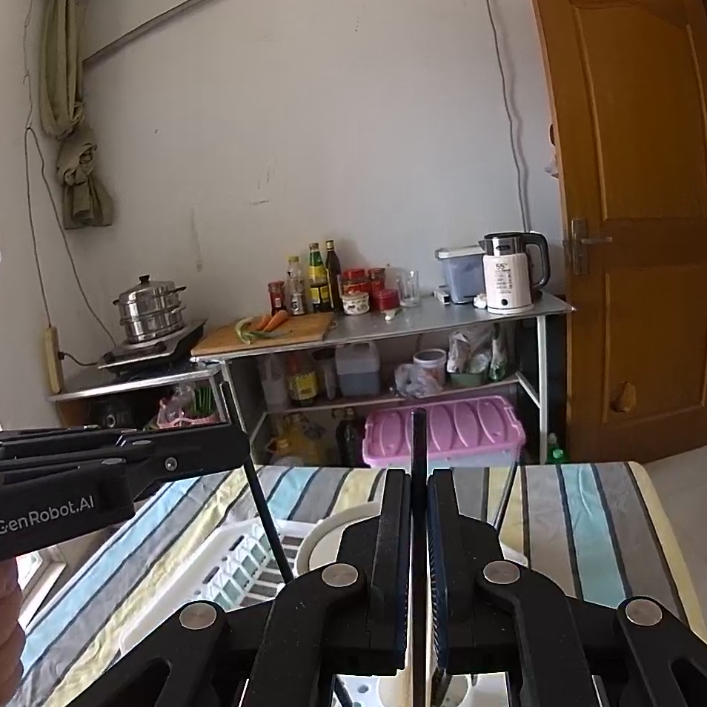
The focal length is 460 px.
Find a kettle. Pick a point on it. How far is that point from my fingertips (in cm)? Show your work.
Where the fingertips would meet: pixel (416, 496), depth ≈ 12.9 cm
Kettle: pixel (509, 284), depth ≈ 133.0 cm
Ahead = object depth - fingertip depth = 133.0 - 12.9 = 120.1 cm
Right of the fingertips ≈ 28.8 cm
Down from the fingertips ≈ -29.0 cm
Distance = √(ahead² + right² + down²) = √(120.1² + 28.8² + (-29.0)²) = 126.9 cm
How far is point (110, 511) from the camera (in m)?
0.103
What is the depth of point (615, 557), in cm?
43.8
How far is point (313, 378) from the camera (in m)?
1.705
